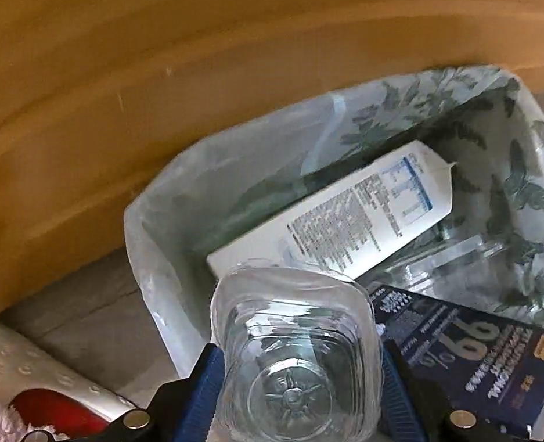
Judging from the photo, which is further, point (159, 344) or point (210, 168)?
point (159, 344)

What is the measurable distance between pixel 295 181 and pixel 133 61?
184 mm

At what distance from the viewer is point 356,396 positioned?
128 millimetres

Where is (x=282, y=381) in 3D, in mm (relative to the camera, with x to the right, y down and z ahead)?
(4, 64, 132)

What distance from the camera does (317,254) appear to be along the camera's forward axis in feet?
0.865

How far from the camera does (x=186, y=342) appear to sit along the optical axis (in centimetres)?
15.1

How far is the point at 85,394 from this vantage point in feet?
0.919

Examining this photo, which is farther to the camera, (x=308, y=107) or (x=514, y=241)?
(x=514, y=241)

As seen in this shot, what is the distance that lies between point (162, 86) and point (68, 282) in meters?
0.297

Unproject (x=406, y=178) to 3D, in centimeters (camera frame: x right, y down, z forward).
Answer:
(11.1, -3.8, 28.4)

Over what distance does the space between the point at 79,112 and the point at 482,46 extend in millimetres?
217

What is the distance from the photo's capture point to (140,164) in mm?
163

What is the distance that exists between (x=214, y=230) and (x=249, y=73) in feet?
0.501

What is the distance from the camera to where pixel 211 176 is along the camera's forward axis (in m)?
0.183

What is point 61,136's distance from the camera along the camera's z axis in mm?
109

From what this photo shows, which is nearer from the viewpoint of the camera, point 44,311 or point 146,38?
point 146,38

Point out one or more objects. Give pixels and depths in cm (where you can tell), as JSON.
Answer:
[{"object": "desk", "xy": [129, 46], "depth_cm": 8.8}, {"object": "clear plastic bottle", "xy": [294, 365]}, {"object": "lined bin", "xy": [164, 232], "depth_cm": 18.5}]

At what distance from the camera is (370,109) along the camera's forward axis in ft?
0.640
